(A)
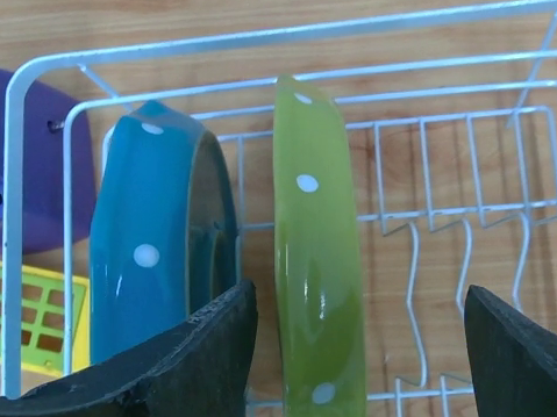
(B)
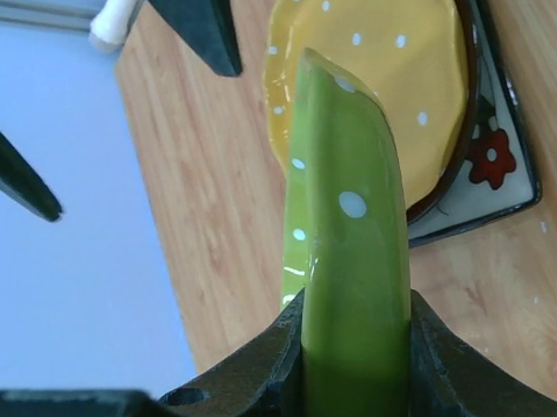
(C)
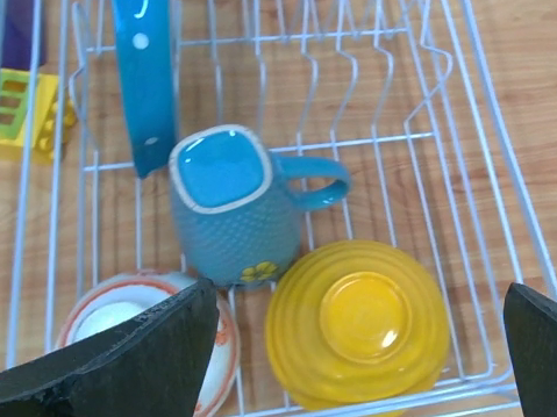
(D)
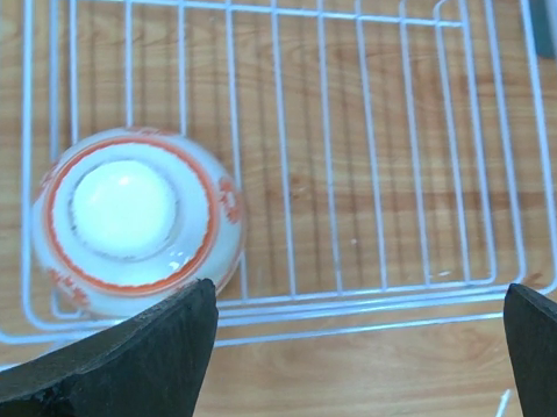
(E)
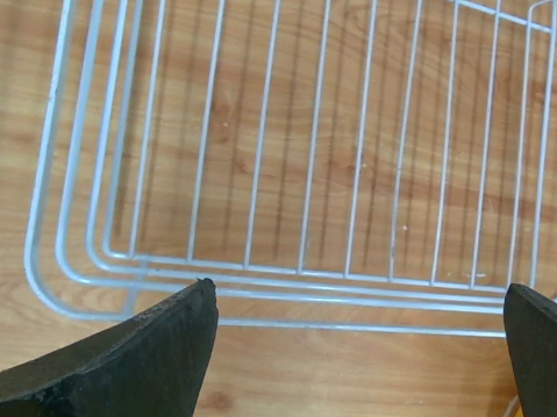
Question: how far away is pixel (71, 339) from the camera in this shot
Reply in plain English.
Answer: From where the picture was taken, pixel (71, 339) is about 0.29 meters away.

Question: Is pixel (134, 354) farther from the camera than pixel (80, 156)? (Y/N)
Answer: N

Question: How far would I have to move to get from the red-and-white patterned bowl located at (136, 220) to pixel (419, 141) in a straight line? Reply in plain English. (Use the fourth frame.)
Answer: The actual distance between the red-and-white patterned bowl located at (136, 220) and pixel (419, 141) is close to 0.22 meters.

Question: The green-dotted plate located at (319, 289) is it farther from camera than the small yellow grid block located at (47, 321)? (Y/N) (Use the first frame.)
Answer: N

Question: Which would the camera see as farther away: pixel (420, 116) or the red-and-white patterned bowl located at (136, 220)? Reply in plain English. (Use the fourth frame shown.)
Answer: From the camera's viewpoint, the farther of pixel (420, 116) and the red-and-white patterned bowl located at (136, 220) is pixel (420, 116).

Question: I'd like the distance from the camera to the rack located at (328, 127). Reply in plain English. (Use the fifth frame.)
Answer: The estimated depth of the rack located at (328, 127) from the camera is 0.33 meters.

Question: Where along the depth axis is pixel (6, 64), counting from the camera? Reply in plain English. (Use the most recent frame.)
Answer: In camera coordinates, pixel (6, 64) has a depth of 0.29 meters.

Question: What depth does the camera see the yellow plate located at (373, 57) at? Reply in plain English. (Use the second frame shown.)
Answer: The camera's distance to the yellow plate located at (373, 57) comes out to 0.33 meters.

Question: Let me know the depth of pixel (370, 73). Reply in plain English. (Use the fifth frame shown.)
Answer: Pixel (370, 73) appears at a camera distance of 0.34 meters.

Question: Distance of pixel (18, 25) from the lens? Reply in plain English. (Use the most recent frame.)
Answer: The image puts pixel (18, 25) at a depth of 0.30 meters.

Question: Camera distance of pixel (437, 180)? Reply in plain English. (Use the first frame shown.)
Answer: Measured from the camera, pixel (437, 180) is 0.33 meters away.

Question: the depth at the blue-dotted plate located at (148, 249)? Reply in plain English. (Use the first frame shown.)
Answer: The image puts the blue-dotted plate located at (148, 249) at a depth of 0.16 meters.

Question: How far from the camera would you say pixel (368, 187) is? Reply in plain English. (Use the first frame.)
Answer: The image puts pixel (368, 187) at a depth of 0.34 meters.

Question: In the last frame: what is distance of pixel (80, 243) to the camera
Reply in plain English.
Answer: The depth of pixel (80, 243) is 0.30 meters.

